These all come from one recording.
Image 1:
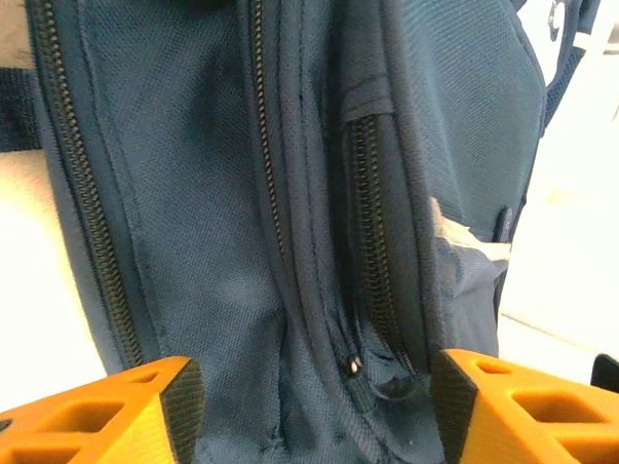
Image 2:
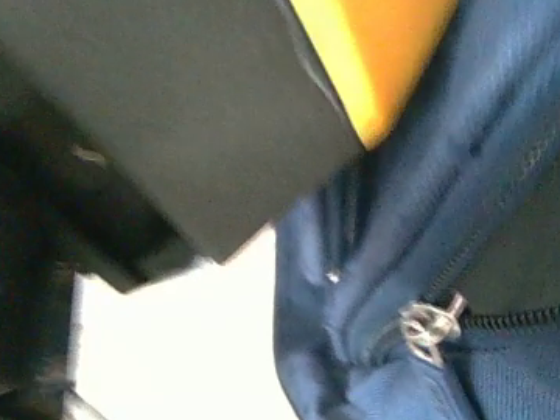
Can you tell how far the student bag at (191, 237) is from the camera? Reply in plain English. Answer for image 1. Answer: Relative to the camera, the student bag at (191, 237) sits at a depth of 11.9 centimeters.
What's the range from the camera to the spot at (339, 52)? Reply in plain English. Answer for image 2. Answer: In camera coordinates, the spot at (339, 52) has a depth of 8.1 centimeters.
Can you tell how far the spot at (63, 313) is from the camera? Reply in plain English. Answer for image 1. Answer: The distance between the camera and the spot at (63, 313) comes out to 14.6 centimeters.
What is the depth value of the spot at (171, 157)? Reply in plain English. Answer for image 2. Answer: From the lens, the spot at (171, 157) is about 8.9 centimeters away.
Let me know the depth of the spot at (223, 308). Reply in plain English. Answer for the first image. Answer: The spot at (223, 308) sits 12.6 centimeters from the camera.
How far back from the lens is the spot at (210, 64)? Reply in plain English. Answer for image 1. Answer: The distance between the camera and the spot at (210, 64) comes out to 10.7 centimeters.
